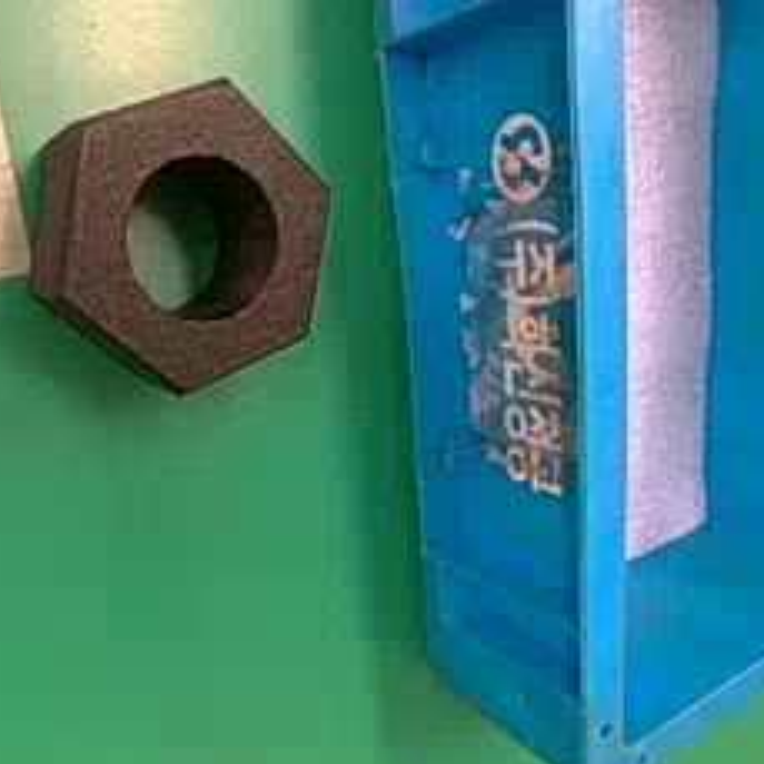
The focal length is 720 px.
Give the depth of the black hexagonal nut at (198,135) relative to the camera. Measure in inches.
8.5 in
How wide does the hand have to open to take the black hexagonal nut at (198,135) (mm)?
88 mm
